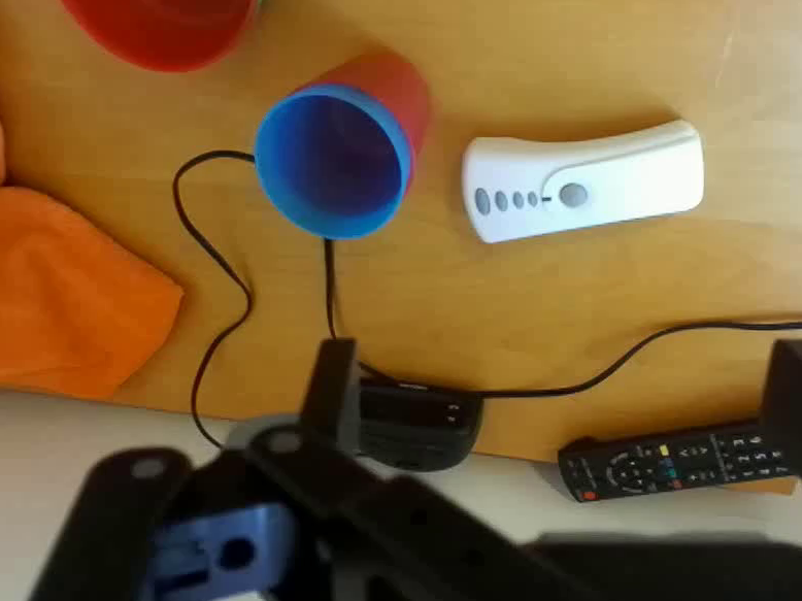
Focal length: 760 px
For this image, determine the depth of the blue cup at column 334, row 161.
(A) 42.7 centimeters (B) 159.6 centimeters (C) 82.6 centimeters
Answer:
(A) 42.7 centimeters
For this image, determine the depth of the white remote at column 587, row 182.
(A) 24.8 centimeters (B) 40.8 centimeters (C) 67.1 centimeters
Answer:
(B) 40.8 centimeters
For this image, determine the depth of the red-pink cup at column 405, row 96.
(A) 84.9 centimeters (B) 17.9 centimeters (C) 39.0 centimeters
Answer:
(C) 39.0 centimeters
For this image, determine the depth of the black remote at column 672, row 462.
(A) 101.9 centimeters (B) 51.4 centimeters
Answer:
(B) 51.4 centimeters
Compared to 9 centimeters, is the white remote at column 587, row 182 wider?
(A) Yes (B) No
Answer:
(B) No
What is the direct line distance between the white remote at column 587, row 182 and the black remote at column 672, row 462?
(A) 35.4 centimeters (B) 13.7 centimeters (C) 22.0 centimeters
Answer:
(C) 22.0 centimeters
